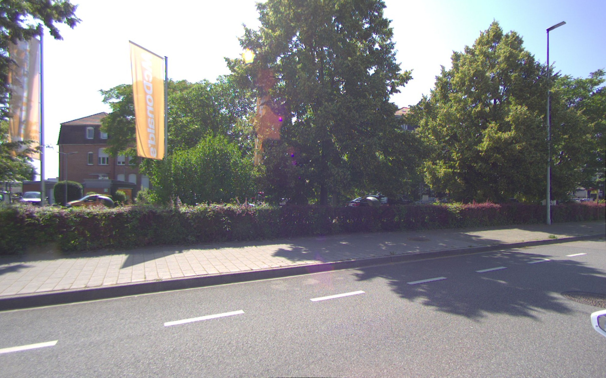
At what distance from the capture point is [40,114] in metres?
9.64

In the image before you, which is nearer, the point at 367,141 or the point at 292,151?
the point at 367,141

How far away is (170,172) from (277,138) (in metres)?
4.12

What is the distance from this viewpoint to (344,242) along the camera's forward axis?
877 cm

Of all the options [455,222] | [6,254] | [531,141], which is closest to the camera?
[6,254]

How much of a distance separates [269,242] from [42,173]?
761cm

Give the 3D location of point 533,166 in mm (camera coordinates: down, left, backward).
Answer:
(-1197, -11656, -15862)

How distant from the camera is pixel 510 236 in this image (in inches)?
436

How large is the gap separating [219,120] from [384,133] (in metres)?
9.27

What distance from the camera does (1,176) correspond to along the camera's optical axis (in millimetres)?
8024

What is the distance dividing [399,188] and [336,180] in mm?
3834

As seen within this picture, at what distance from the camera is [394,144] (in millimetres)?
11705

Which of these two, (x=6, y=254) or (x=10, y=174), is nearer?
(x=6, y=254)

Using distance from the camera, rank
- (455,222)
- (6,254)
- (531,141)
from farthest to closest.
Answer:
(531,141) > (455,222) > (6,254)

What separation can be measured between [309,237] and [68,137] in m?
59.9

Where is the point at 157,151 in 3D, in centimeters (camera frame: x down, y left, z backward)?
(-138, 524, -1100)

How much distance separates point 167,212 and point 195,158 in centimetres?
240

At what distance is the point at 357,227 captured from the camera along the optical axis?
35.9 ft

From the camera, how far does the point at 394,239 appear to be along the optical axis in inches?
370

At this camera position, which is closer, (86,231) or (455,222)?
(86,231)

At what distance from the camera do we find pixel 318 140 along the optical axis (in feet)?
38.8

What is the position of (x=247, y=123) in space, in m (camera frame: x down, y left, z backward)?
(-2.77, 2.46, -13.28)

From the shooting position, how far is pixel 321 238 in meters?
9.36
